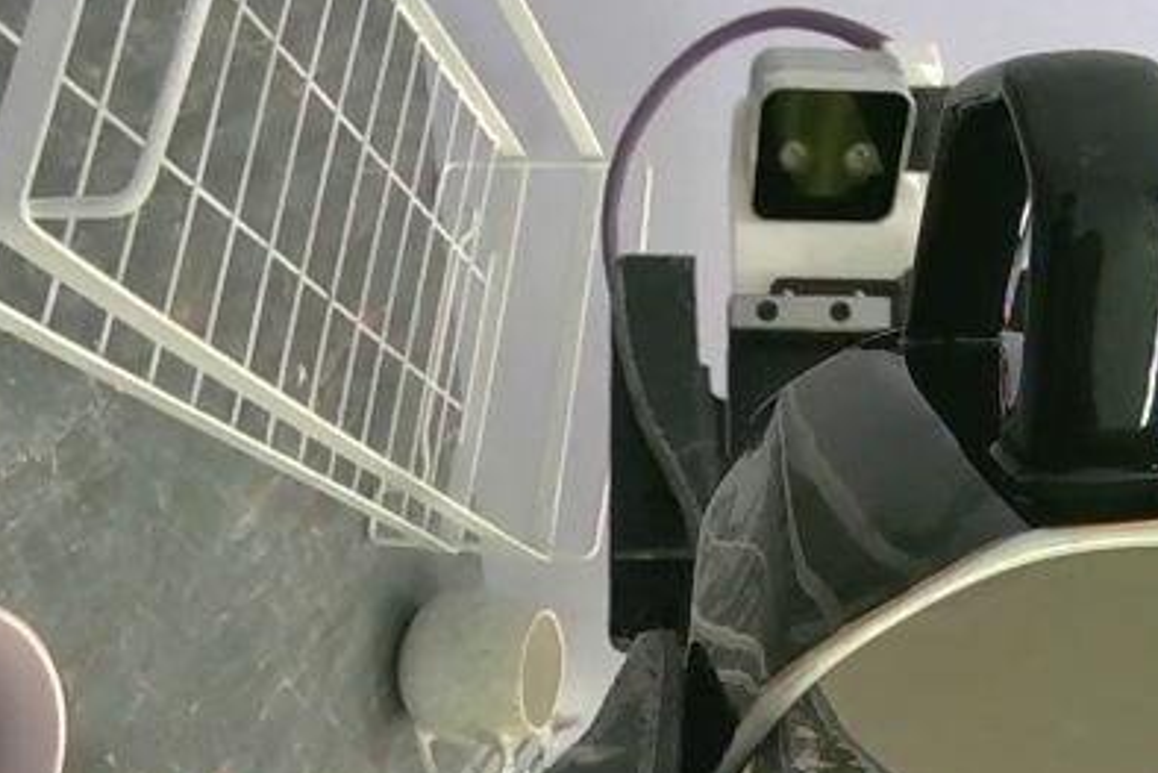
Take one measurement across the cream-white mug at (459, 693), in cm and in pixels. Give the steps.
Actual size ≈ 10.4 cm
Endpoints: (401, 693), (559, 693)
Size in pixels = 559 - 401 = 158 px
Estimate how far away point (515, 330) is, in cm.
82.1
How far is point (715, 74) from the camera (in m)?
0.731
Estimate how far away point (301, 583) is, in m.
0.605
